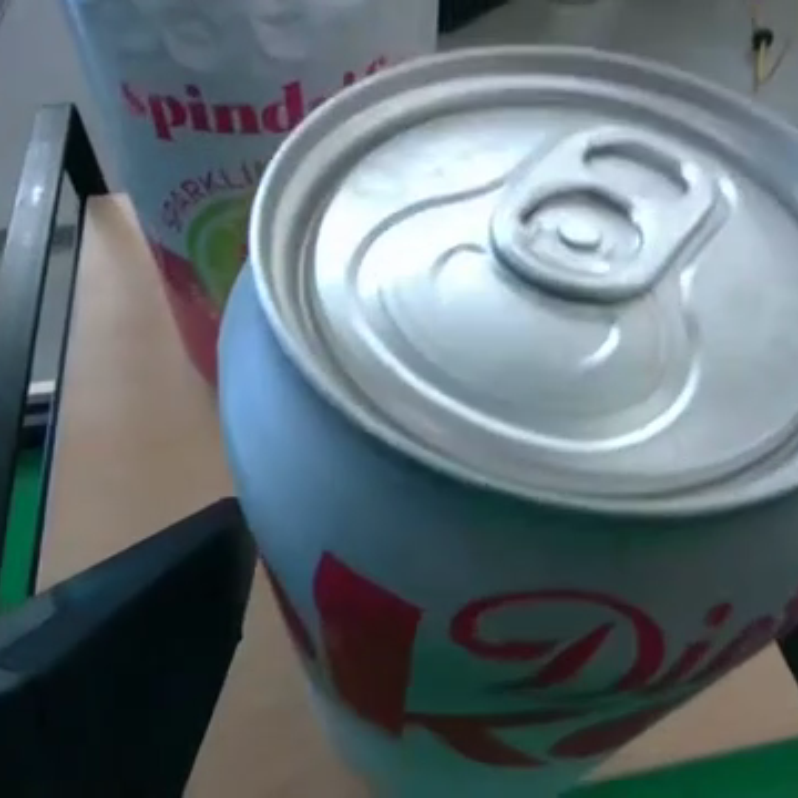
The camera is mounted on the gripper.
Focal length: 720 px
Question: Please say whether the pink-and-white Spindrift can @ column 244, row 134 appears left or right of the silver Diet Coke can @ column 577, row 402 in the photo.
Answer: left

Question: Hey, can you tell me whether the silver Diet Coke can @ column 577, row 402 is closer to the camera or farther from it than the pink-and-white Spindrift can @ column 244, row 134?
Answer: closer

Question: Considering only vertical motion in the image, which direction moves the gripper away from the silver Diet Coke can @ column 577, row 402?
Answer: down

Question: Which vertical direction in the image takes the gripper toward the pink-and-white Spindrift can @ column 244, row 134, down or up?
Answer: up

